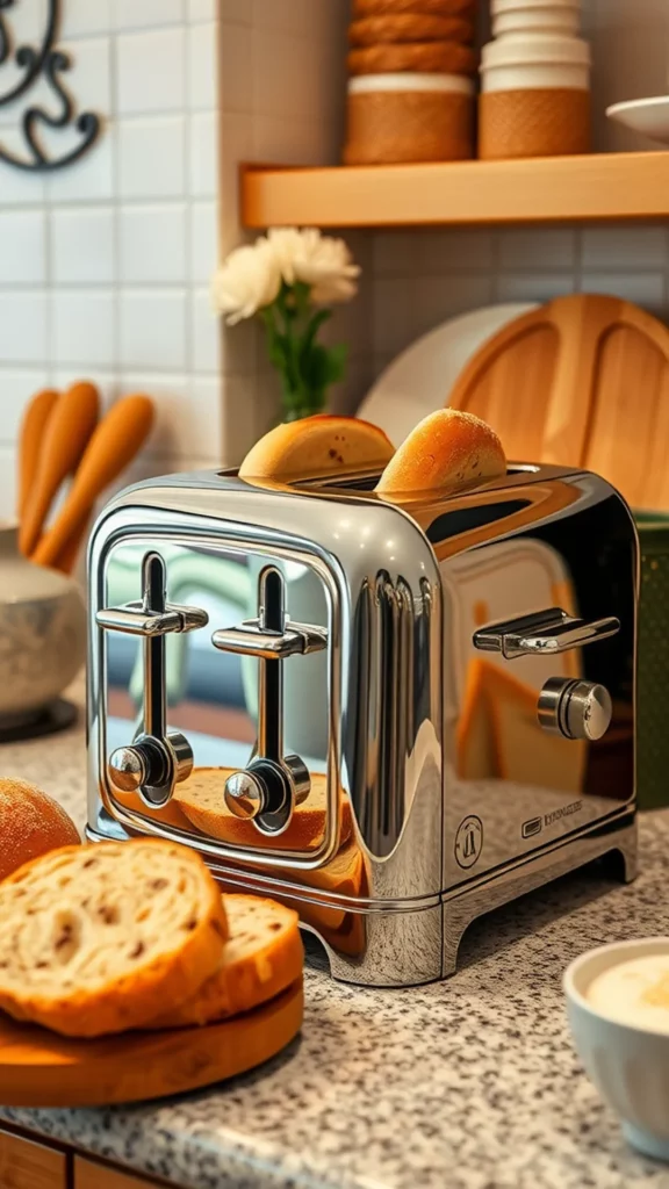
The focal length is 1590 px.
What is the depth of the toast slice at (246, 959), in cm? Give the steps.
Endpoints: (268, 898), (202, 1026)
Physical size ~ 7.5 cm
Size in the image = sqrt((268 - 202)**2 + (1026 - 898)**2) = 144 px
Depth = focal length * physical size / size in the image = 1590 * 7.5 / 144 = 82.8 cm
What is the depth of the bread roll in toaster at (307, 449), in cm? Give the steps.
Endpoints: (239, 470), (392, 444)
Physical size ~ 10.4 cm
Size in the image = sqrt((392 - 239)**2 + (470 - 444)**2) = 155 px
Depth = focal length * physical size / size in the image = 1590 * 10.4 / 155 = 106.7 cm
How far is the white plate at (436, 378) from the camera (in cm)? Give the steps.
Endpoints: (523, 302), (395, 446)
Physical size ~ 19.5 cm
Size in the image = sqrt((523 - 395)**2 + (446 - 302)**2) = 193 px
Depth = focal length * physical size / size in the image = 1590 * 19.5 / 193 = 160.6 cm
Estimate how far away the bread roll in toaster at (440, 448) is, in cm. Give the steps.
Endpoints: (375, 489), (504, 453)
Physical size ~ 8.3 cm
Size in the image = sqrt((504 - 375)**2 + (489 - 453)**2) = 134 px
Depth = focal length * physical size / size in the image = 1590 * 8.3 / 134 = 98.5 cm
